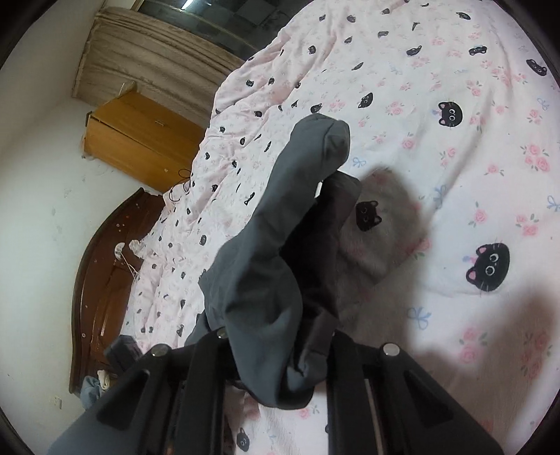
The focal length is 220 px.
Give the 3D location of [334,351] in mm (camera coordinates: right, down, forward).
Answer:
(23, 43, 71)

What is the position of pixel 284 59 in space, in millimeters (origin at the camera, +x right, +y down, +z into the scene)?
(32, -569, 521)

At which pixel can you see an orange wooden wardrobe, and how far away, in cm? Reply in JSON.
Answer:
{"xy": [139, 139], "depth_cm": 136.2}

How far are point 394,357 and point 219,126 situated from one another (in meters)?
0.871

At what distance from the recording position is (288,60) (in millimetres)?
511

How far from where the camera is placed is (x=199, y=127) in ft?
6.297

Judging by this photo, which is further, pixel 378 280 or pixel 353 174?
pixel 353 174

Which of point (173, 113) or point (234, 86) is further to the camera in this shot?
point (173, 113)

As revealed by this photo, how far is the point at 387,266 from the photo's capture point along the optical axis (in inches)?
5.43

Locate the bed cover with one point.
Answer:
[455,139]

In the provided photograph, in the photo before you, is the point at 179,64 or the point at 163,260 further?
the point at 179,64

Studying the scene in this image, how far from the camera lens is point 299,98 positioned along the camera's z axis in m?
0.429

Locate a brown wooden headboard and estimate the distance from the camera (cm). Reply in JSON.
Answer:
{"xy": [102, 265], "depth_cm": 115.5}

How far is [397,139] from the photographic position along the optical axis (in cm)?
17.7

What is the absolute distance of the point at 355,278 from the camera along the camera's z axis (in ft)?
0.512

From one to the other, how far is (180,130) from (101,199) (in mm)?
951

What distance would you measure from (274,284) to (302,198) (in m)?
0.037

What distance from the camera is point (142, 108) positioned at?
1.482 meters

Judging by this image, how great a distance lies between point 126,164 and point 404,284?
6.745ft

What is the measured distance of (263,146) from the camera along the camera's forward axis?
1.749ft
